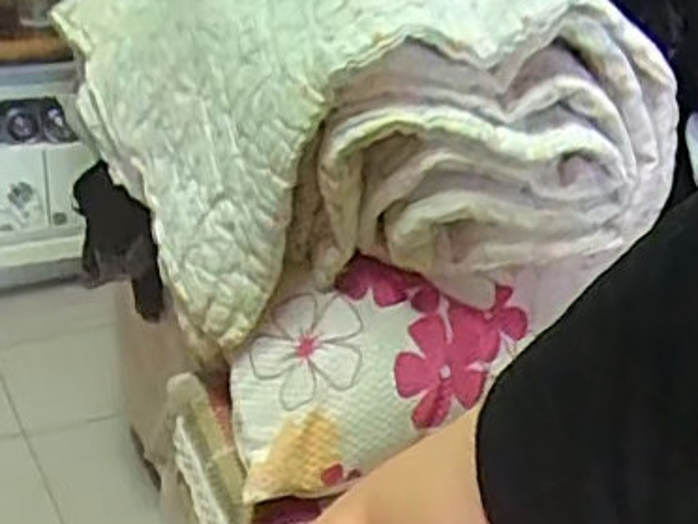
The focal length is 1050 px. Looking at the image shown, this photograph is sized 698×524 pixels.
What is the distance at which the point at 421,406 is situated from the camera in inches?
36.06

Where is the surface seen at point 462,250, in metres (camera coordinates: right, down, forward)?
(0.097, -0.010, 0.890)

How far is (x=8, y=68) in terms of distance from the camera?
1.807 metres

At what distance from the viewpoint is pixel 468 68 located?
0.859 m

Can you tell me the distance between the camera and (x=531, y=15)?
83.0cm

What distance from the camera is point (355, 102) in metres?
0.832

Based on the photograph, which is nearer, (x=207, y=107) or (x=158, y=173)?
(x=207, y=107)

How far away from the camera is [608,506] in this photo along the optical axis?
0.312 metres

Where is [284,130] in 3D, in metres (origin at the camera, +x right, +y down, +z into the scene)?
(-0.051, -0.104, 0.834)

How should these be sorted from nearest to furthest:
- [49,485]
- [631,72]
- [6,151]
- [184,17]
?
[631,72] < [184,17] < [49,485] < [6,151]

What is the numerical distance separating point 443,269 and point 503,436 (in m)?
0.532

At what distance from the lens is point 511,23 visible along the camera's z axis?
863mm

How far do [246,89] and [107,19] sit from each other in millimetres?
306

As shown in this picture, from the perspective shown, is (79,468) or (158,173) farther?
(79,468)

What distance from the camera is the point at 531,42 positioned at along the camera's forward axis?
0.852 metres

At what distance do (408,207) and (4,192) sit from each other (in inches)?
47.21

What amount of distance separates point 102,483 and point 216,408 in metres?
0.679

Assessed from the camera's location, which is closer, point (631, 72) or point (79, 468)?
point (631, 72)

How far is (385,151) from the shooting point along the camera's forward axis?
33.44 inches

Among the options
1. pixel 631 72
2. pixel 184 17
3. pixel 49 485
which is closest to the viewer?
pixel 631 72

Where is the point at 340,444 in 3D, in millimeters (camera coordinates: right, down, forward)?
(-7, 153, 883)

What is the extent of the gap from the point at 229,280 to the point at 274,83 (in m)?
0.180

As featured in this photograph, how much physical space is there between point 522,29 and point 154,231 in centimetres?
45.0
